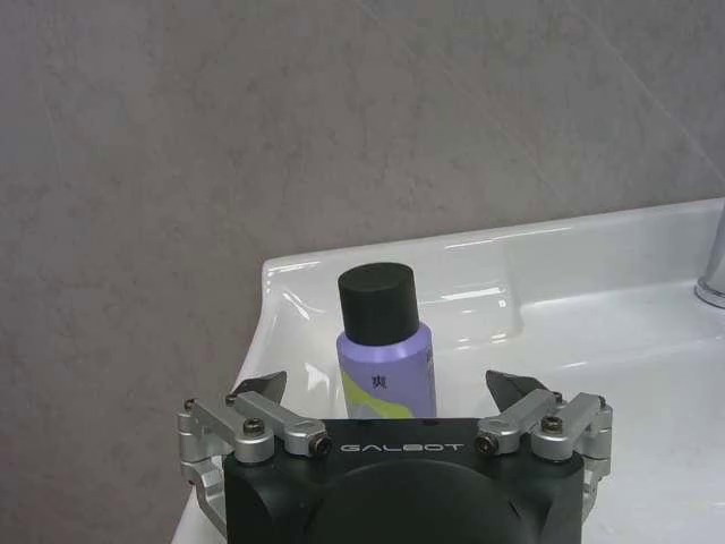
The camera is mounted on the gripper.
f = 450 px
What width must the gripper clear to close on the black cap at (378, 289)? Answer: Around 3.1 cm, I'd say.
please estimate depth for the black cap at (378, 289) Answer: 18.5 cm from the camera.
